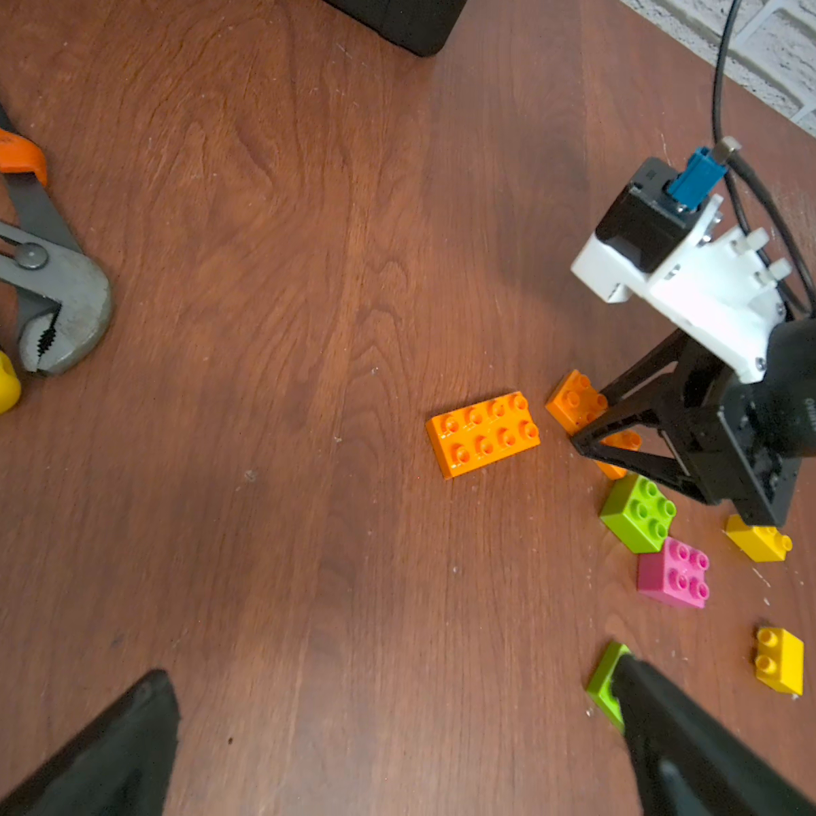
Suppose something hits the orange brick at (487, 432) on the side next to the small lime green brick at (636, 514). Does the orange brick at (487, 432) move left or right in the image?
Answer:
Left.
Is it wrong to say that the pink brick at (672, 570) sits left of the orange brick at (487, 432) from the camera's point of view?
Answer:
Yes.
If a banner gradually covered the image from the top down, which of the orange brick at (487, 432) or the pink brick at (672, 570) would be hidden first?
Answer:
The orange brick.
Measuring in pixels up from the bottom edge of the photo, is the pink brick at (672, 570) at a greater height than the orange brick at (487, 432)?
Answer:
No.
